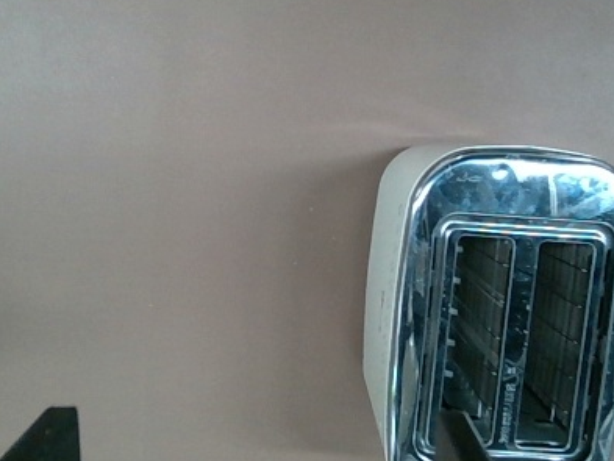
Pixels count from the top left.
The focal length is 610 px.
Pixel [124, 414] is at a depth of 589 mm.
Pixel [378, 88] lies at roughly 544 mm from the camera.
The actual distance between pixel [124, 414] and pixel [499, 307] is close to 379 mm.
Between pixel [269, 305] and pixel [392, 94], the distance is 226 mm.
The depth at pixel [269, 305] is 574 mm.
The segment joining pixel [378, 88] and pixel [355, 86] has a length of 21 mm.
